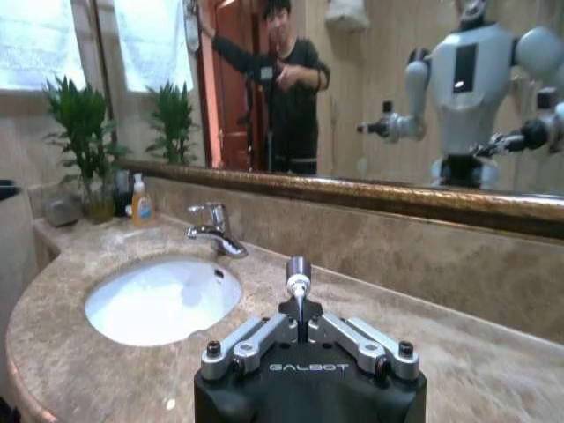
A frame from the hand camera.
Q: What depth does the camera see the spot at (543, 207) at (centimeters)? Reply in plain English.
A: Seen from the camera, the spot at (543, 207) lies at a depth of 44.3 centimeters.
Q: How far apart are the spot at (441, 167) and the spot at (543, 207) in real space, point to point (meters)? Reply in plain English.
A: The distance from the spot at (441, 167) to the spot at (543, 207) is 0.963 meters.
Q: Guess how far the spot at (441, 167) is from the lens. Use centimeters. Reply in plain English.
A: The spot at (441, 167) is at a depth of 133.3 centimeters.
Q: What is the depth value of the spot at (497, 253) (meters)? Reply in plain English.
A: The spot at (497, 253) has a depth from the camera of 0.489 meters.
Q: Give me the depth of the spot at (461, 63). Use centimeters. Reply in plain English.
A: The spot at (461, 63) is at a depth of 116.1 centimeters.
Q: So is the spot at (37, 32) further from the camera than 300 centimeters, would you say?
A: No
